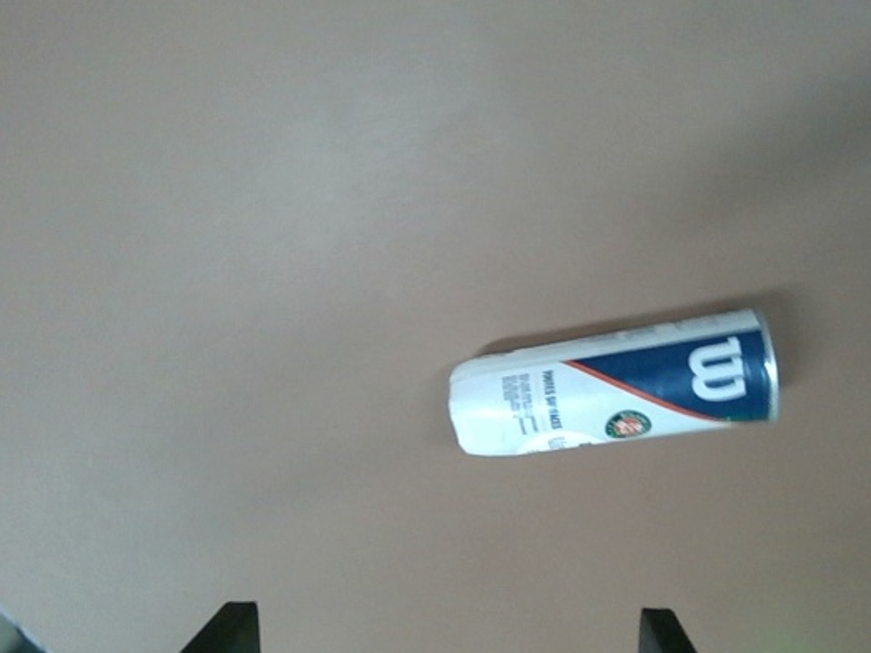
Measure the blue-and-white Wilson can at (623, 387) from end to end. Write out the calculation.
Physical span ≈ 21.0 cm
Opposite edges: (450, 416), (775, 362)
Apparent span = √((775 − 450)² + (416 − 362)²) = 329 px
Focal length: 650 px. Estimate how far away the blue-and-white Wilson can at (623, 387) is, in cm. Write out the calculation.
Distance from the camera = focal length × physical span ÷ apparent span = 650 × 21.0 ÷ 329 = 41.5 cm
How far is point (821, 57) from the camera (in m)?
0.371
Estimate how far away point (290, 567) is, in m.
0.622
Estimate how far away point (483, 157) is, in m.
0.425
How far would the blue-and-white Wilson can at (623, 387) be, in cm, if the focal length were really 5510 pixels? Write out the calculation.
Distance from the camera = focal length × physical span ÷ apparent span = 5510 × 21.0 ÷ 329 = 351.7 cm
